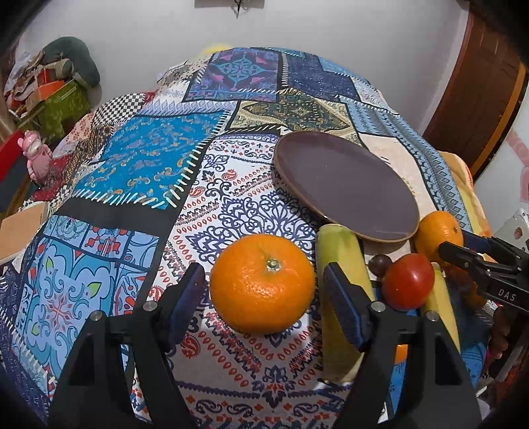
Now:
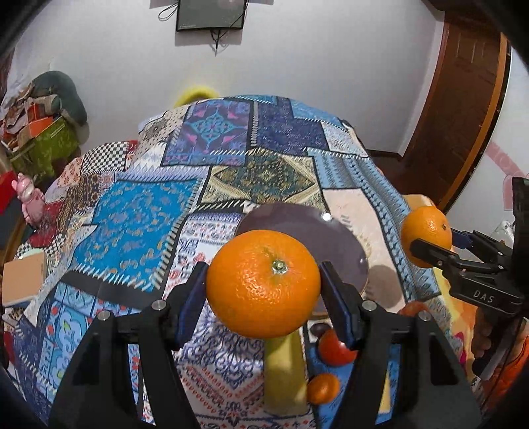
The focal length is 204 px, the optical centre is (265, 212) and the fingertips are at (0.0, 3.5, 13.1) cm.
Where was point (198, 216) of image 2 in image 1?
[228, 136]
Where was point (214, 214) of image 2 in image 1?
[247, 135]
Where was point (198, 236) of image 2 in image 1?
[229, 153]
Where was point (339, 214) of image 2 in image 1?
[378, 155]
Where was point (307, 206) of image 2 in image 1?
[348, 139]
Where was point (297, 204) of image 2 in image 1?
[338, 137]
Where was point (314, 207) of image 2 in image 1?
[355, 144]
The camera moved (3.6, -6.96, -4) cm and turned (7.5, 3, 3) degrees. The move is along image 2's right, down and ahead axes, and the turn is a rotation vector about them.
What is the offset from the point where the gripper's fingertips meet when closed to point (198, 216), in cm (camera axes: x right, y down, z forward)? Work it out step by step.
In image 1: (228, 136)
Lens distortion: too large to triangulate
Depth: about 30.1 cm
Right of the camera: about -10.3 cm
Down from the camera: about 0.6 cm
Offset = (right, down, depth) - fingertips = (-10.3, 0.6, 30.1) - (0.0, 3.5, 13.1) = (-10.3, -2.9, 17.0) cm
Between the fingers? no
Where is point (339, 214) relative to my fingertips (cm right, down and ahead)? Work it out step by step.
In image 1: (378, 155)
Lens distortion: too large to triangulate
Depth: about 35.7 cm
Right of the camera: about 13.4 cm
Down from the camera: about 0.4 cm
Offset = (right, down, depth) - fingertips = (13.4, 0.4, 35.7) - (0.0, 3.5, 13.1) = (13.4, -3.1, 22.6) cm
Between the fingers? no
